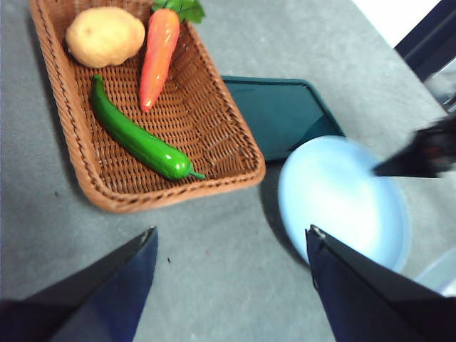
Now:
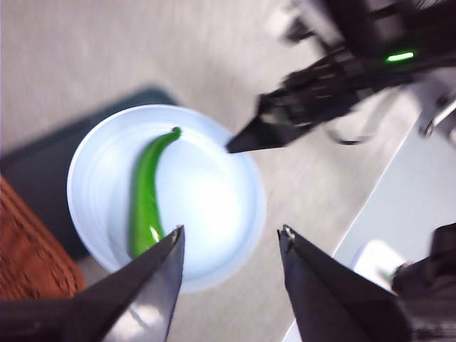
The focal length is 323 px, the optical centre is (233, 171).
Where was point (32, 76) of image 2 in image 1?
[226, 40]
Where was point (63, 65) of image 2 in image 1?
[247, 43]
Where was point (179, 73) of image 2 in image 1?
[322, 83]
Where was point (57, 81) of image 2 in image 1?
[241, 50]
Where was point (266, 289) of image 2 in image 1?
hidden
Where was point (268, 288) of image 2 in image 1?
hidden
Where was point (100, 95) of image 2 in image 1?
[267, 71]
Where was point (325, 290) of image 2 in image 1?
on the gripper
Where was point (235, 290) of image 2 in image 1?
hidden
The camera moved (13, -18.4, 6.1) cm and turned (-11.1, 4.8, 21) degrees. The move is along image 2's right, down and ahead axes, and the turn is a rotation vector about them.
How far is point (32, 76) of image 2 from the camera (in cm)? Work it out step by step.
Match in image 1: (226, 40)
Lens distortion: small
With the camera's turn undone = (226, 40) rotated by (11.1, -4.8, -21) degrees = (133, -23)
Parallax in x = 133 - 32 = 101 px
Pixels from centre = 133 - 233 = -100 px
Depth = (focal length · move right - pixels from centre · move ahead) / parallax = (323 · 13 - (-100) · 6.1) / 101 = (4199 - (-610)) / 101 = 4809 / 101 = 47.6 cm
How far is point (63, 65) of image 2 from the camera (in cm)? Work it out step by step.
Match in image 1: (247, 43)
Lens distortion: small
With the camera's turn undone = (247, 43) rotated by (11.1, -4.8, -21) degrees = (156, -27)
Parallax in x = 156 - 63 = 93 px
Pixels from centre = 156 - 233 = -77 px
Depth = (focal length · move right - pixels from centre · move ahead) / parallax = (323 · 13 - (-77) · 6.1) / 93 = (4199 - (-469.7)) / 93 = 4668.7 / 93 = 50.2 cm
